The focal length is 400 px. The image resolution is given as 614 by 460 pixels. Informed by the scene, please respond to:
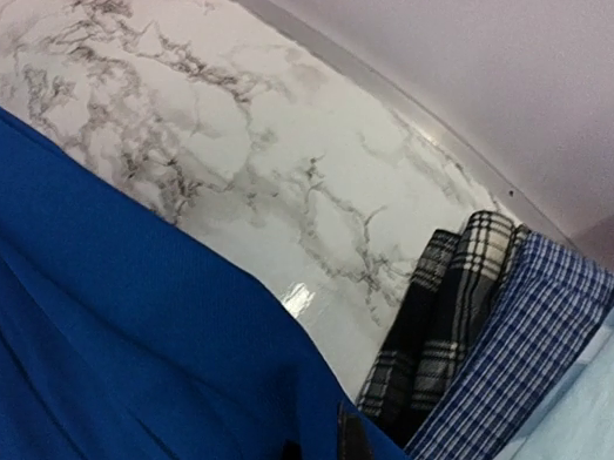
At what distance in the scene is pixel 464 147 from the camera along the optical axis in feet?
0.915

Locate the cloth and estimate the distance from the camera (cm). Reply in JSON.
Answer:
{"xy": [95, 345], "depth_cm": 18.6}

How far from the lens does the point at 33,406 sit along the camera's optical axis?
0.179 m

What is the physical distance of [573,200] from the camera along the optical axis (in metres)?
0.238

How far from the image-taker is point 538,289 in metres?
0.172

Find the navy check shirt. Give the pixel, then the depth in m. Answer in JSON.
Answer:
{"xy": [518, 358], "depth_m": 0.159}

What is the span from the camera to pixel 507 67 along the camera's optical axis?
0.209m

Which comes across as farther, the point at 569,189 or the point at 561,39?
the point at 569,189

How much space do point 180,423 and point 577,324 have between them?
0.198m

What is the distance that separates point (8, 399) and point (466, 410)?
24.6cm

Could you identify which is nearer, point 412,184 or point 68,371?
point 68,371

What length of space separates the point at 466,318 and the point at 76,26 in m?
0.372

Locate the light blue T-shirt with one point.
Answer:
(600, 428)

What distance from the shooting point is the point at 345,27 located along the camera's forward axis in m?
0.278

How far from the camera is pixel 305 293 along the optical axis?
236 millimetres

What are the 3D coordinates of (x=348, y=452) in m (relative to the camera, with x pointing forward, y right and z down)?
(0.074, 0.008, 0.046)

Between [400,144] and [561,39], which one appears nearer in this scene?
[561,39]

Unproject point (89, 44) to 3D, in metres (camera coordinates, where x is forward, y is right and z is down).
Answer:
(0.275, -0.177, -0.153)

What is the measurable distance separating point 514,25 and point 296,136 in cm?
15.6

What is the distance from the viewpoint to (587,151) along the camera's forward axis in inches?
8.12
